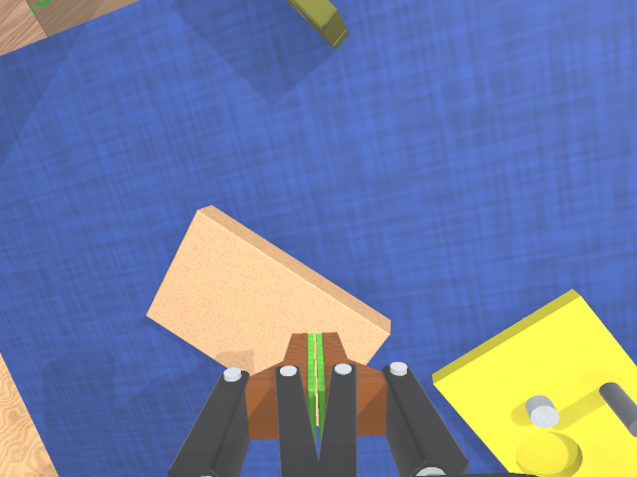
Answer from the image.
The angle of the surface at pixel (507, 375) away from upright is 90 deg.
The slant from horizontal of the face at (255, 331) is 0 deg.
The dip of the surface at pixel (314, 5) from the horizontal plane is 0 deg.
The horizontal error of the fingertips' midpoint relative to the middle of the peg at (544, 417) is 0.119 m.
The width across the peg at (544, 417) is 0.013 m.
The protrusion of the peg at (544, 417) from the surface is 0.009 m.
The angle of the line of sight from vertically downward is 17 deg.
